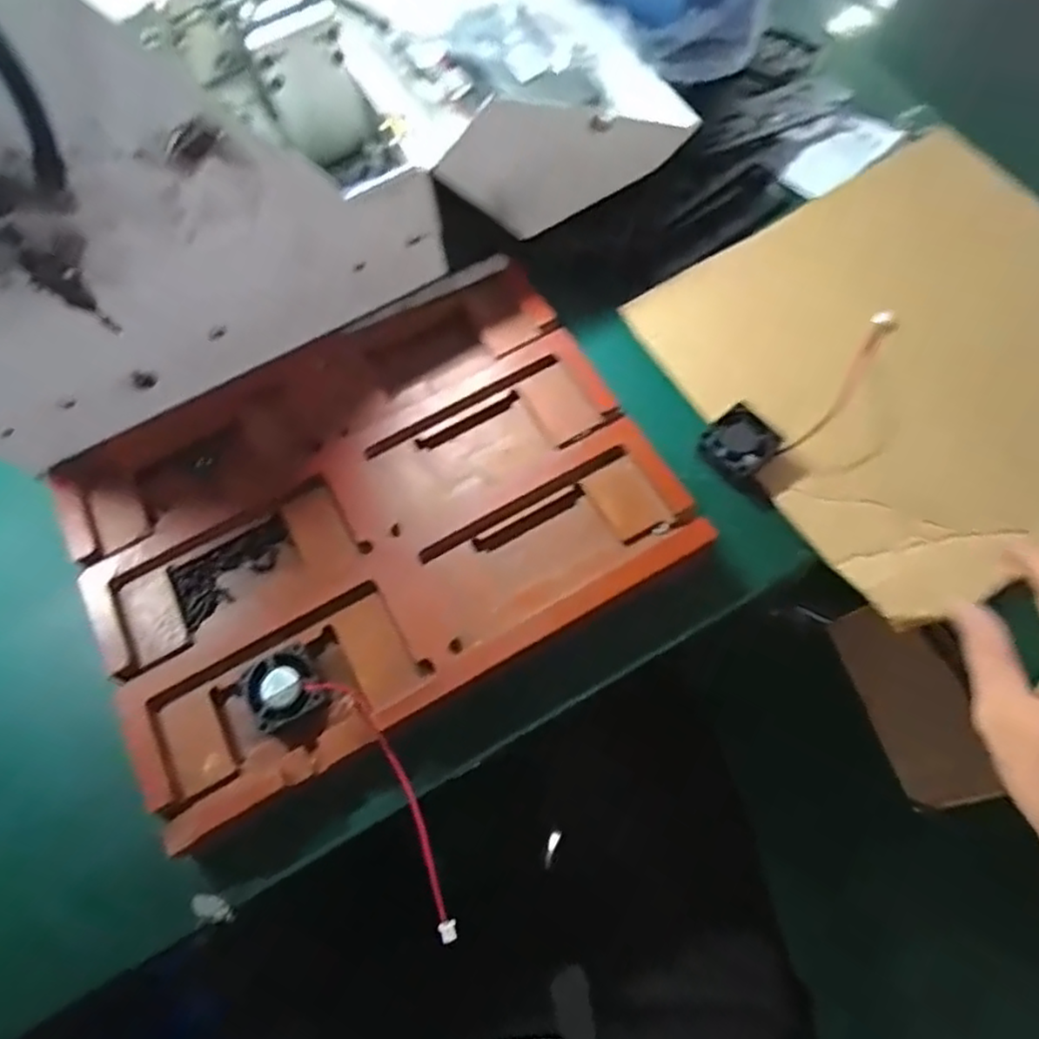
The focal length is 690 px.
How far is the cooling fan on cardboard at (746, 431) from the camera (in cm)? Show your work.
Edges: (722, 477), (890, 311)
True span ≈ 15.6 cm
Span in pixels = √((890 − 722)² + (477 − 311)²) = 236 px
Depth = focal length × true span / span in pixels = 690 × 15.6 / 236 = 45.6 cm
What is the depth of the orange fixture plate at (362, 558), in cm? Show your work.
Edges: (117, 714), (641, 431)
True span ≈ 37.7 cm
Span in pixels = √((641 − 117)² + (714 − 431)²) = 596 px
Depth = focal length × true span / span in pixels = 690 × 37.7 / 596 = 43.6 cm
